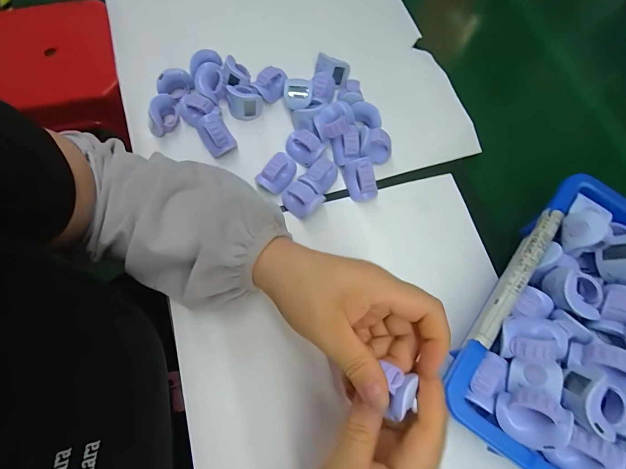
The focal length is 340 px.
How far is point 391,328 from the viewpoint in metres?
0.226

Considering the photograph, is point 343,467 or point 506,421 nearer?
point 343,467

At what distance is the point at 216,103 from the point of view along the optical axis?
1.206 feet

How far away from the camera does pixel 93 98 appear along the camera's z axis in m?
0.719

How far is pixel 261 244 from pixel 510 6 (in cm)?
175.1

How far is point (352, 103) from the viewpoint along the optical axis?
14.37 inches

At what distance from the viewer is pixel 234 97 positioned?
35.7cm

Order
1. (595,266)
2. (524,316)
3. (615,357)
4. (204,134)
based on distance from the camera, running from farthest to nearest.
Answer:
(204,134) > (595,266) > (524,316) > (615,357)

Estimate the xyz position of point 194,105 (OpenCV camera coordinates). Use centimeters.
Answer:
(-12.6, -13.5, 35.5)

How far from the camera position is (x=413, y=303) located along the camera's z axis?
0.657ft

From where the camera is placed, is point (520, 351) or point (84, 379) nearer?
point (520, 351)

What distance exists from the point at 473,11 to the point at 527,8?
0.654 ft

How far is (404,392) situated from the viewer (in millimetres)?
202

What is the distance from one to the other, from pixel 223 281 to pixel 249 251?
29 mm

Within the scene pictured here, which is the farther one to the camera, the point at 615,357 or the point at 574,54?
the point at 574,54

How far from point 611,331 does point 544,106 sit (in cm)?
182.8

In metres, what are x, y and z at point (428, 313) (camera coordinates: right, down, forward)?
(0.067, 0.046, 0.198)

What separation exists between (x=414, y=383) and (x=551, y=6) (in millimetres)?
1781

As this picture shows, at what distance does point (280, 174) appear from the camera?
0.345m

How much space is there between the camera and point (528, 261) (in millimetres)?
275

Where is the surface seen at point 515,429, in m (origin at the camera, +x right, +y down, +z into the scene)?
(0.135, 0.130, 0.227)

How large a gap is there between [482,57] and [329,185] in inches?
64.25

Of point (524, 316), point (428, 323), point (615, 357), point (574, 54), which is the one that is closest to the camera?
point (428, 323)
